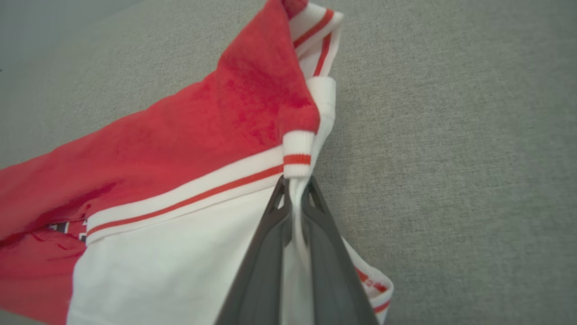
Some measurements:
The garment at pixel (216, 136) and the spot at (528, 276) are 0.17 metres apart.
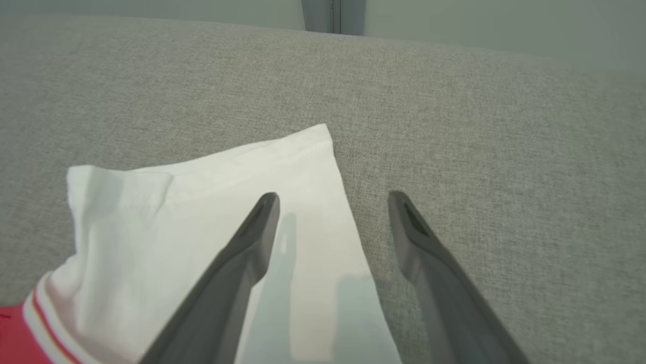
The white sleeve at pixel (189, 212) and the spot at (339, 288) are 0.07 metres apart.
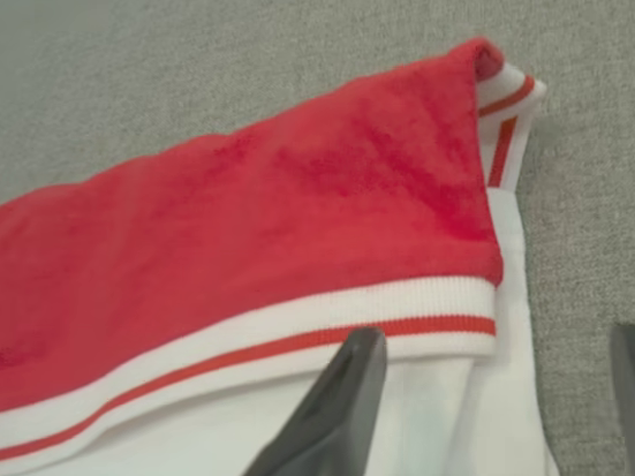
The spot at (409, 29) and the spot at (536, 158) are 0.07 metres apart.
